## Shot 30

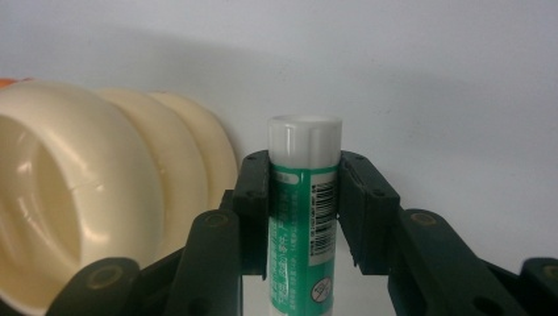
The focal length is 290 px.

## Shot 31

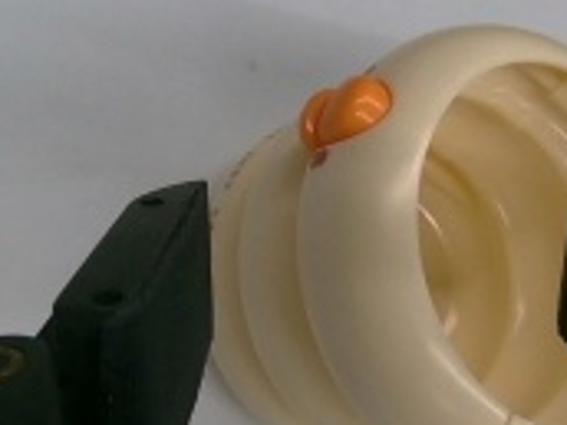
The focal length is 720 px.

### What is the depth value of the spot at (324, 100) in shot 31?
About 14.4 cm

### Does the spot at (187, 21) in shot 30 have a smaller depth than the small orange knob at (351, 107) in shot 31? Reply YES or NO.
NO

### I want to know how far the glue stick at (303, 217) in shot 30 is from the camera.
About 8.5 cm

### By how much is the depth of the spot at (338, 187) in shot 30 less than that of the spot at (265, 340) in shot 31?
7.5 cm

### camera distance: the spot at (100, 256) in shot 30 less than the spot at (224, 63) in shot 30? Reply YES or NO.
YES

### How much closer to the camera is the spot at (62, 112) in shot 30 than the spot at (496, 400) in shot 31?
3.3 cm

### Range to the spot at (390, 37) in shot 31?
About 25.8 cm

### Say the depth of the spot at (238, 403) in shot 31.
About 21.0 cm

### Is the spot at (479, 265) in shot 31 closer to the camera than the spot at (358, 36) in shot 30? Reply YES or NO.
NO

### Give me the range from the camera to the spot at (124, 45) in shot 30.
About 19.7 cm

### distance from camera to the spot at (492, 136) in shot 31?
About 18.7 cm

